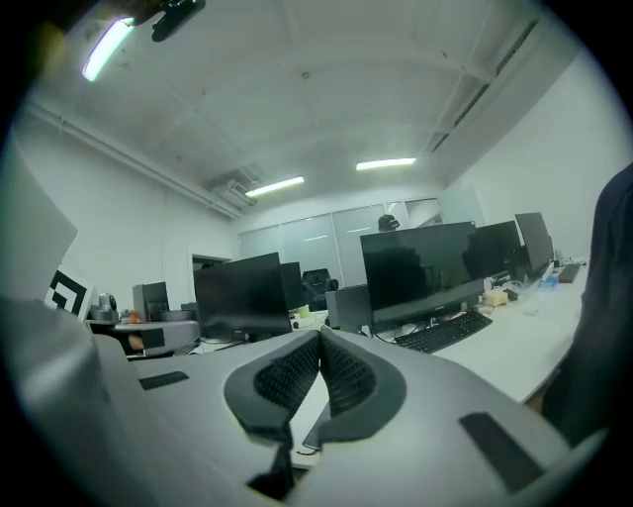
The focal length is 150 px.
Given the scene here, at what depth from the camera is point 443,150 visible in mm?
2859

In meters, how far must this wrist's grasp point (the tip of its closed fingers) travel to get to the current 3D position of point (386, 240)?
0.585

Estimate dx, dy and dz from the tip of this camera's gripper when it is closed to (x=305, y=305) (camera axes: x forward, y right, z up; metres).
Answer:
(1.162, -0.118, -0.373)

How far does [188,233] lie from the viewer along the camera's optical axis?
2.531m

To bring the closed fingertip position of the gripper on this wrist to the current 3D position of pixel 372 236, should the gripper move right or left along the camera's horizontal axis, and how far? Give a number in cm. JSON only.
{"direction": "right", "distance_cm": 22.8}

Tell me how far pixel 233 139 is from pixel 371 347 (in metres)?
3.531

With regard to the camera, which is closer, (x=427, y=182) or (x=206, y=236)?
(x=206, y=236)

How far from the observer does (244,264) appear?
0.703m

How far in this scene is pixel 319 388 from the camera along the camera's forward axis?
37.4 cm

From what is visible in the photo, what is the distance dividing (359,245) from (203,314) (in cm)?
320.6

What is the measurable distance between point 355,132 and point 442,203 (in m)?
2.895

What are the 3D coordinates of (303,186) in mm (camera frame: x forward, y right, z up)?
(3789, -437, 1867)

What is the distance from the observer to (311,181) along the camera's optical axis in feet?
12.376

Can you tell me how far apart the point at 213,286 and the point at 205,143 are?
3.025m

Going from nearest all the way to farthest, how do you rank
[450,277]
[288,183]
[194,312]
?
[450,277] < [194,312] < [288,183]

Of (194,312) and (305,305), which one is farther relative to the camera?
(305,305)

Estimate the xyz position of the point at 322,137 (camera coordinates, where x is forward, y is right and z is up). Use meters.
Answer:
(2.694, 0.072, 2.529)

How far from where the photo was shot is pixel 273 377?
0.201 feet

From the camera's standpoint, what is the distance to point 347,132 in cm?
262.9

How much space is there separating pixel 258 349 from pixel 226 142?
11.599 ft

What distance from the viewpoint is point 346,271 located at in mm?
3403

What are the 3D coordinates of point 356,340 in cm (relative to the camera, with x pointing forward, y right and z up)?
(8.5, 2.3, -5.2)

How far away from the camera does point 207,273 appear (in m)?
0.771

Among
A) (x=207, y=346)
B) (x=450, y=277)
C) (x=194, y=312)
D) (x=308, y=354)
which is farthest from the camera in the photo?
(x=194, y=312)

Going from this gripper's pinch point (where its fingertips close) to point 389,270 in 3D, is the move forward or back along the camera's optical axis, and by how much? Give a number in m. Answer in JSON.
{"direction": "forward", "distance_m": 0.481}

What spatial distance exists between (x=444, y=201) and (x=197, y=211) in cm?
613.3

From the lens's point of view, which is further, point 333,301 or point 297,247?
point 297,247
